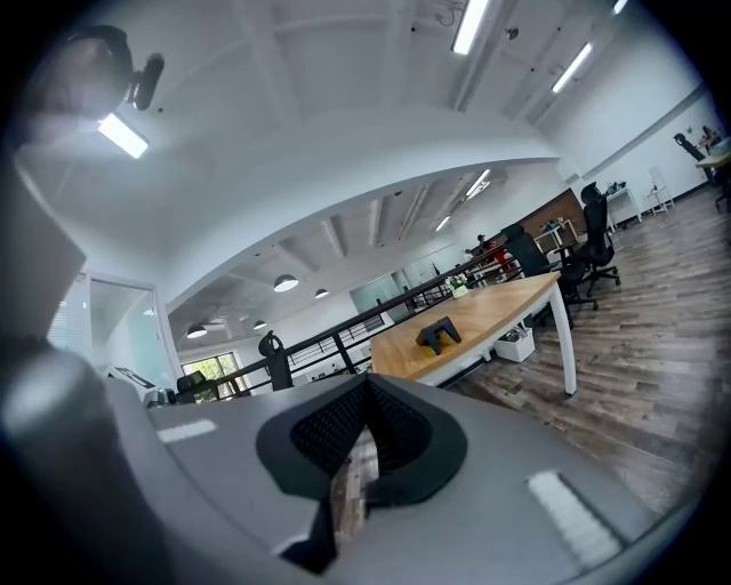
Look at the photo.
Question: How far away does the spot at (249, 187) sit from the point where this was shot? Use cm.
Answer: Estimated at 162.5 centimetres.

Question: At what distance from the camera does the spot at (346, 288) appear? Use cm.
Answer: 690.5 centimetres, roughly.

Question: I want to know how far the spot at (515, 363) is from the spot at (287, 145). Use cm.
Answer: Best guess: 334.2 centimetres.

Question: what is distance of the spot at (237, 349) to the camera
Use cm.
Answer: Around 574.1 centimetres.

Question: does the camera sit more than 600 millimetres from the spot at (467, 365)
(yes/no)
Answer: Yes

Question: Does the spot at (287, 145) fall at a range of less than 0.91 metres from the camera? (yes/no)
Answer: No

